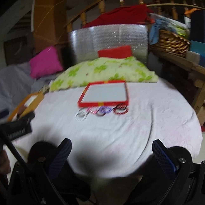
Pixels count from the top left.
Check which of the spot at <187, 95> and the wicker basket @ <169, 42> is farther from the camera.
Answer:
spot at <187, 95>
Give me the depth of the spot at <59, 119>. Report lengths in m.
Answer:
0.472
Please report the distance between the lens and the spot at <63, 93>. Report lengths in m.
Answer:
0.722
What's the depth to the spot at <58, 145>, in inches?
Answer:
13.8
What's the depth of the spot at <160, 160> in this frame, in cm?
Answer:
7.4
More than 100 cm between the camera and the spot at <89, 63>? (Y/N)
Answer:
N
